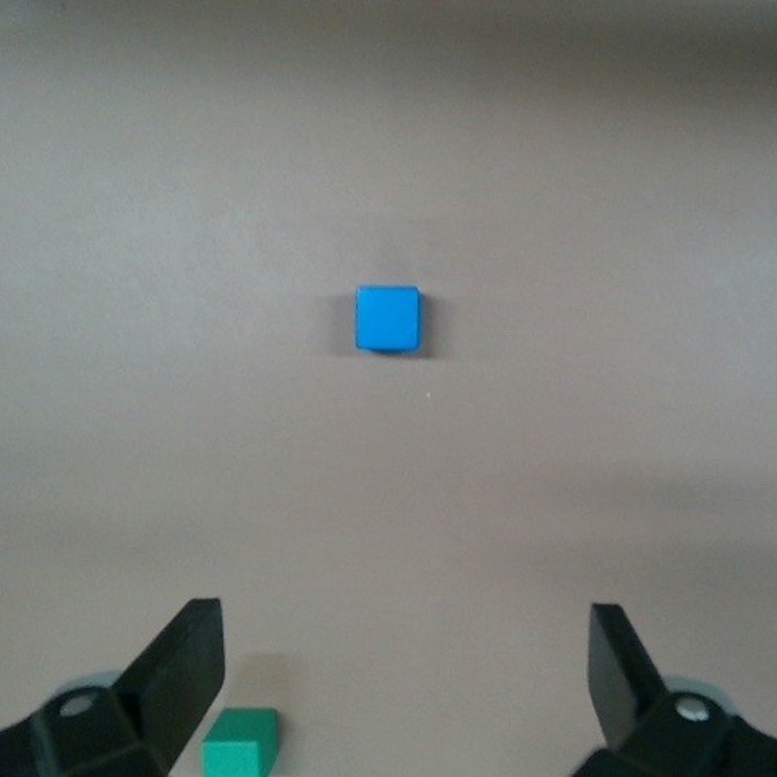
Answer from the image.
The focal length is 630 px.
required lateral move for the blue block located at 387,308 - Left
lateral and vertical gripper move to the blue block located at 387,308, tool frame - Left 38mm / up 86mm
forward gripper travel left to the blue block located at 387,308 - 343mm
